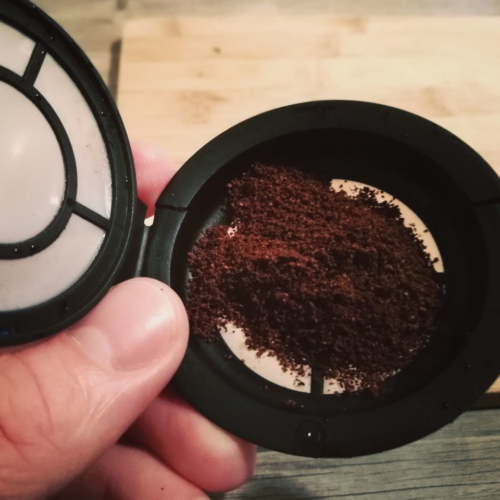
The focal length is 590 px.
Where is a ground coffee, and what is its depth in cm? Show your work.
Pixel: (315, 278)
Endpoints: (203, 234), (434, 326)
Apparent size = sqrt((434 - 203)^2 + (326 - 234)^2) = 249 px
True size ≈ 4.9 cm
Depth = focal length * true size / apparent size = 590 * 4.9 / 249 = 11.6 cm
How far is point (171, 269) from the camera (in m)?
0.124
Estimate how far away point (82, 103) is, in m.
0.116
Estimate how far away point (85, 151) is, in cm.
11.5
